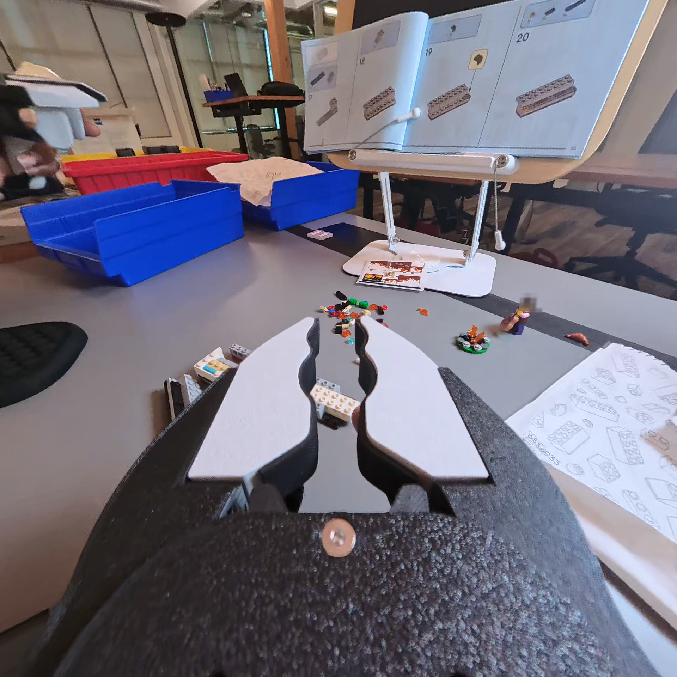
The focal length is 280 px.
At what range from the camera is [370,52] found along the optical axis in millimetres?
345

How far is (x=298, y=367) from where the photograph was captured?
95 millimetres

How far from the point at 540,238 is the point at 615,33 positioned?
3.026 m

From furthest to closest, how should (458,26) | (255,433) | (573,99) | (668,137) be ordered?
(668,137)
(458,26)
(573,99)
(255,433)

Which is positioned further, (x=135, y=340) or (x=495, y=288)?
(x=495, y=288)

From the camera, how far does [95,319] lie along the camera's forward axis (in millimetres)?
371

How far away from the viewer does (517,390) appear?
25.5 centimetres

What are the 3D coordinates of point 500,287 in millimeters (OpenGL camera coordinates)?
(231, 72, -406)

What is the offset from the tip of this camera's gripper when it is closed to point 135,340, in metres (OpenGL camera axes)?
(-0.237, -0.011, -0.188)

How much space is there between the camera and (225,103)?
2.890 m

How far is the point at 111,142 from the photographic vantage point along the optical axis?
1.139 metres

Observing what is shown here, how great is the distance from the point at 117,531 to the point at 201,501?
0.048 feet

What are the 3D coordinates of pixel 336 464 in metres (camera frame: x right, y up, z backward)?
(-0.001, -0.091, -0.206)

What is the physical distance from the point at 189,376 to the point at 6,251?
600 mm

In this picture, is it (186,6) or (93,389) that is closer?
(93,389)

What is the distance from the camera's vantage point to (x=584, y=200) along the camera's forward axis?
1.342 meters

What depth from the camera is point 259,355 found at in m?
0.100

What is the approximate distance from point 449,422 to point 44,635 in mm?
209

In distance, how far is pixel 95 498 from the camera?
0.191 meters

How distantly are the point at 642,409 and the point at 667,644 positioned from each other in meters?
0.157

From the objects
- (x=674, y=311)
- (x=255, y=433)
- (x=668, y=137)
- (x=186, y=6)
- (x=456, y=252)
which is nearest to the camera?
(x=255, y=433)

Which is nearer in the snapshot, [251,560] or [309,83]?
[251,560]

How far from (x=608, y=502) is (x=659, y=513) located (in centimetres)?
4.7

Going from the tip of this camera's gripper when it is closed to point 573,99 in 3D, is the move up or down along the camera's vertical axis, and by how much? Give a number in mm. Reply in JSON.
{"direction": "up", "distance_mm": 211}

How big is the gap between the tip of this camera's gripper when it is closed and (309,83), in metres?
0.455

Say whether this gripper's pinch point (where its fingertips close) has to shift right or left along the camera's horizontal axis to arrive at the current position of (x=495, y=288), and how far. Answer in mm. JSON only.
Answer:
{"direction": "right", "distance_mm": 224}

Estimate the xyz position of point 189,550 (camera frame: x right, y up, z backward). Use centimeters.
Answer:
(-2.5, -3.6, -4.8)
